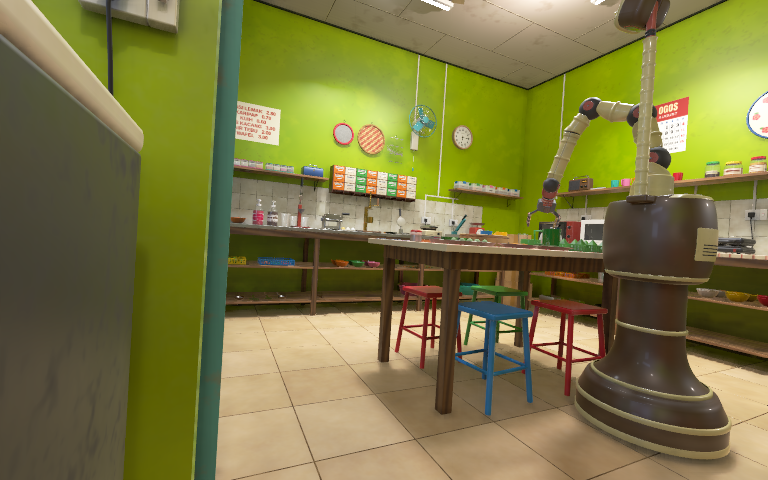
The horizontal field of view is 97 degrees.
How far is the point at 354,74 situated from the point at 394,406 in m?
3.429

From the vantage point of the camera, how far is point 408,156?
13.447ft

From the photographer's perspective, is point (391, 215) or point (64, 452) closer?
point (64, 452)

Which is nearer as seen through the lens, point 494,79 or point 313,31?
point 313,31

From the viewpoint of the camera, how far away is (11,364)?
202mm

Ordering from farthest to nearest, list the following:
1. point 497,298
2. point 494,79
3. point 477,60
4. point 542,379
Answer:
1. point 494,79
2. point 477,60
3. point 497,298
4. point 542,379

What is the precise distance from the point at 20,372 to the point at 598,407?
1805mm

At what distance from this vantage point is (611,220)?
1.551 metres

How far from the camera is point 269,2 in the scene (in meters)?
3.356

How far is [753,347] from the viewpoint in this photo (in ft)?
8.044

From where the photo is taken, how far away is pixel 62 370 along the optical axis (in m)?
0.269

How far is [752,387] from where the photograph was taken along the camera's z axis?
6.753 ft

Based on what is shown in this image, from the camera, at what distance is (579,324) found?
3.485m

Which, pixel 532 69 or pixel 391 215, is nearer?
pixel 391 215

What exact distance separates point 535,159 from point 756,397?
3410 mm

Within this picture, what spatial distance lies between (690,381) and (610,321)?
607 mm

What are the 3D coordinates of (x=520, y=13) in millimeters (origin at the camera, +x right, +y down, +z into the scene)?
(1310, -2173, 3287)

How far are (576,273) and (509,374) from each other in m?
2.379

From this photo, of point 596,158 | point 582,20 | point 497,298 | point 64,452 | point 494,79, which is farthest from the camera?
point 494,79

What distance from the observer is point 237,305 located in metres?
3.356

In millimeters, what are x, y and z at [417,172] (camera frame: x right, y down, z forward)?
(407, -819, 4158)

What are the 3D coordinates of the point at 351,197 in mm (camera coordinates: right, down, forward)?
(-362, -473, 3811)

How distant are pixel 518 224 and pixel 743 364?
2733mm
